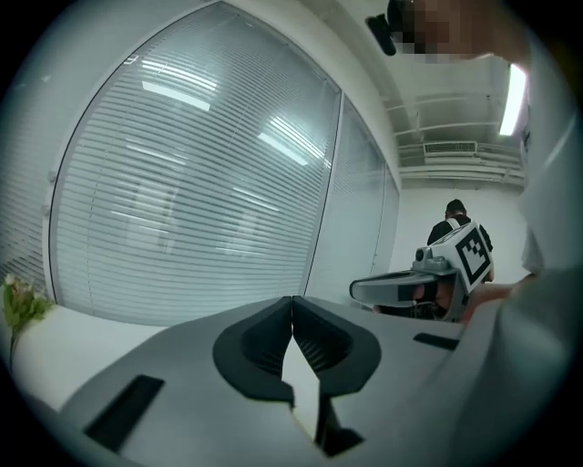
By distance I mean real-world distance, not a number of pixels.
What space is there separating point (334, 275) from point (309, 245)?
0.363 m

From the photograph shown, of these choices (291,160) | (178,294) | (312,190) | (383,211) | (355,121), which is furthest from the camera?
(383,211)

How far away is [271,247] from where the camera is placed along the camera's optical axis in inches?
23.75

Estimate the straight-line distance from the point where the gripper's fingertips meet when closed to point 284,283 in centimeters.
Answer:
60.8

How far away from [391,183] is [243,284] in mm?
2328

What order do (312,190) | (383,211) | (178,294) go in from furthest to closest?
(383,211), (312,190), (178,294)

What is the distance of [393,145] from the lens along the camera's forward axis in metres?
1.861

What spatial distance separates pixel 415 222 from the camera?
2056 millimetres

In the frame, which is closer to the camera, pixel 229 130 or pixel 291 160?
pixel 229 130

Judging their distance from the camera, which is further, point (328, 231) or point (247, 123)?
point (328, 231)

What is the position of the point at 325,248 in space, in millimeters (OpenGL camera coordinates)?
(205, -103, -826)

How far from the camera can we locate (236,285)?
51.5 cm

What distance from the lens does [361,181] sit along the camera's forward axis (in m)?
1.066

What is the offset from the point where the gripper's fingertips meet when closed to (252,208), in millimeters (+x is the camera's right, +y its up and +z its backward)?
(-164, 146, -416)

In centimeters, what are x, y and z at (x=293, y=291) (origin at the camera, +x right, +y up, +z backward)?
(0.8, -33.1, -72.7)

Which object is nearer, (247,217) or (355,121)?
(247,217)

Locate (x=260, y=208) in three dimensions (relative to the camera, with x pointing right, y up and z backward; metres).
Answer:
(-0.128, 0.096, -0.549)

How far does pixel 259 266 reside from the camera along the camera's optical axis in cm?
57.5

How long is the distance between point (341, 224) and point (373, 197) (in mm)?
712

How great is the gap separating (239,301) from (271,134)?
73.5 centimetres

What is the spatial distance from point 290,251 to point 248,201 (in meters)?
0.315

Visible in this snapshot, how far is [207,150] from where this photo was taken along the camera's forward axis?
1.266 feet

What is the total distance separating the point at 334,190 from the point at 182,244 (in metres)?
0.827

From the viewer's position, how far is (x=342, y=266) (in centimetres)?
100.5

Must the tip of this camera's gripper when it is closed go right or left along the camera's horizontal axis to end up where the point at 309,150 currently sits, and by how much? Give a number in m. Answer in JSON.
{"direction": "right", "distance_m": 0.083}

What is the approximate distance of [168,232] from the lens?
0.348 m

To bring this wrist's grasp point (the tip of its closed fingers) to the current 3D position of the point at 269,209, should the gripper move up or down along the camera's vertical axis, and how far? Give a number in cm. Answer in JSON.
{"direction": "up", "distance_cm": 14.9}
